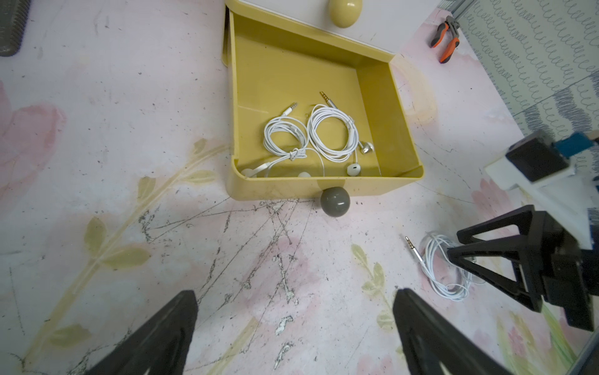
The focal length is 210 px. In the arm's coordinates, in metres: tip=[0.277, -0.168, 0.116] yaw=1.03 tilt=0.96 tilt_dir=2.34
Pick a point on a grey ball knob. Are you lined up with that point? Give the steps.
Grey ball knob: at (335, 197)
Going straight down, the gripper lands at: (256, 296)
Gap right in the picture ≈ 0.062 m
Gap up in the picture ≈ 0.077 m
Picture right, in the arm's axes = (cos(yaw), sin(yaw)) = (cos(1.03), sin(1.03)) = (0.515, 0.857)
Picture up, in the arm's axes = (-sin(yaw), cos(yaw)) = (-0.857, 0.515)
Move = gap right × picture right + gap up × picture up = 0.062 × (0.515, 0.857) + 0.077 × (-0.857, 0.515) = (-0.034, 0.093) m
Target = tip + move = (0.277, -0.168) + (-0.034, 0.093) = (0.243, -0.075) m
Length of the move = √((-0.034)² + 0.093²) = 0.099 m
Lined up (within 0.02 m)? 0.099 ≥ 0.02, so no
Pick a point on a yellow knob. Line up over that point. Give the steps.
Yellow knob: at (346, 17)
Going straight down, the gripper lands at: (256, 296)
Gap right in the picture ≈ 0.043 m
Gap up in the picture ≈ 0.202 m
Picture right, in the arm's axes = (cos(yaw), sin(yaw)) = (cos(1.03), sin(1.03)) = (0.515, 0.857)
Picture up, in the arm's axes = (-sin(yaw), cos(yaw)) = (-0.857, 0.515)
Move = gap right × picture right + gap up × picture up = 0.043 × (0.515, 0.857) + 0.202 × (-0.857, 0.515) = (-0.151, 0.141) m
Target = tip + move = (0.277, -0.168) + (-0.151, 0.141) = (0.126, -0.027) m
Length of the move = √((-0.151)² + 0.141²) = 0.207 m
Lined up already (within 0.02 m)? 0.207 ≥ 0.02, so no
